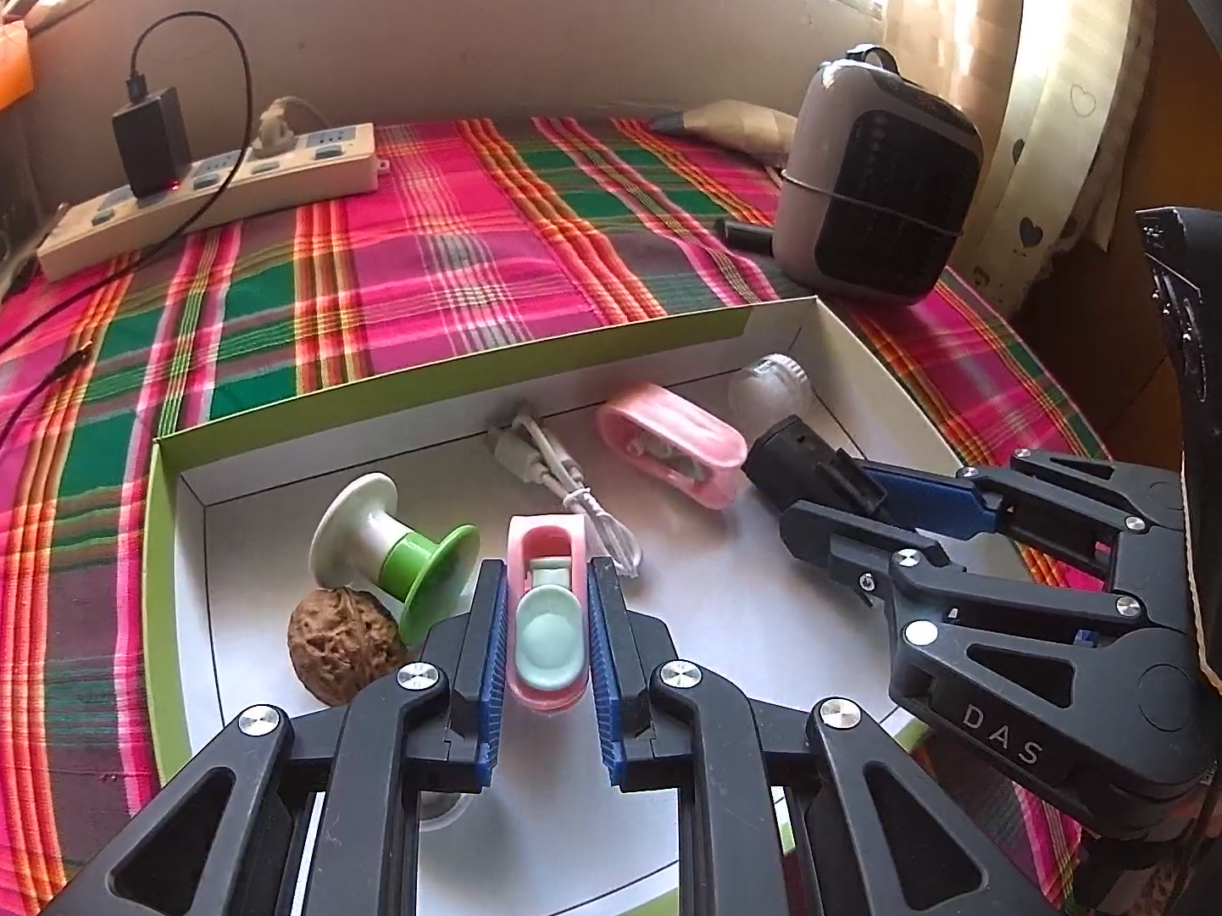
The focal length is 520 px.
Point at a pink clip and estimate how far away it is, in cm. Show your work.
Position in the image: (654, 429)
Edge pixels: (607, 402), (735, 476)
Size in the image = √((735 - 607)² + (476 - 402)²) = 148 px
Actual size ≈ 4.5 cm
Depth = focal length × actual size / size in the image = 520 × 4.5 / 148 = 15.8 cm
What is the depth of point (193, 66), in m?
0.283
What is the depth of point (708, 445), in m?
0.147
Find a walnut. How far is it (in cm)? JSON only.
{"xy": [343, 635], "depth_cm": 10.5}
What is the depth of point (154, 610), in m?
0.093
